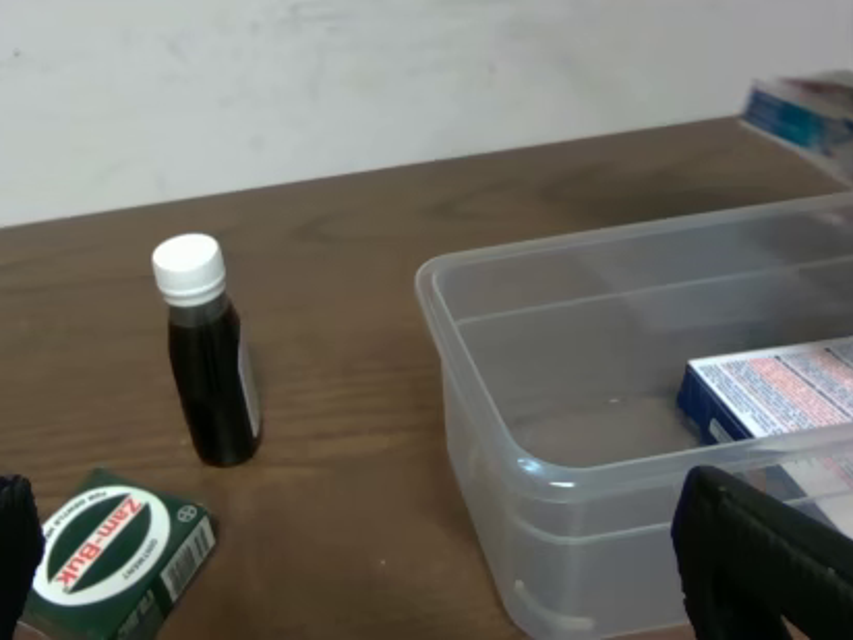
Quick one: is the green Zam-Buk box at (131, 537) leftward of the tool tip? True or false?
True
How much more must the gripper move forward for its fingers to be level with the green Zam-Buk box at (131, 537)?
Approximately 13.1 centimeters
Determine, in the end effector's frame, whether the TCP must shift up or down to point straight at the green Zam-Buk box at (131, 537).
Down
